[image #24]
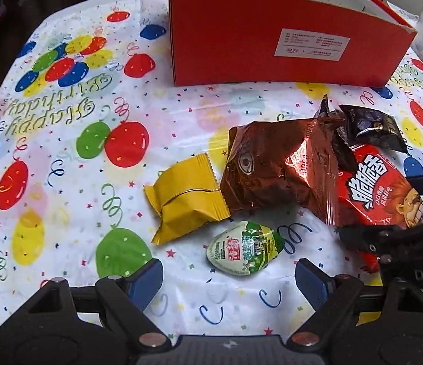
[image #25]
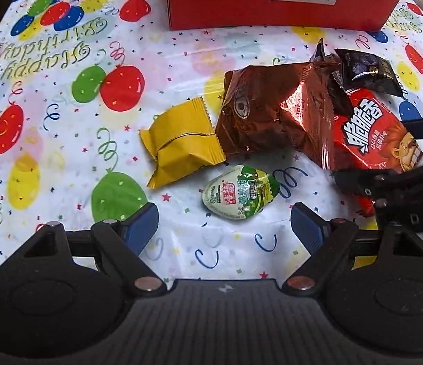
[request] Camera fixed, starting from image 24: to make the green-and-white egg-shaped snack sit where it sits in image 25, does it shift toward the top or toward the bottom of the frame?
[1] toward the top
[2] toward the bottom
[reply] [1]
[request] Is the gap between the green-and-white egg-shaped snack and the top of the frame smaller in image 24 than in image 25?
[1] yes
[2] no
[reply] [2]
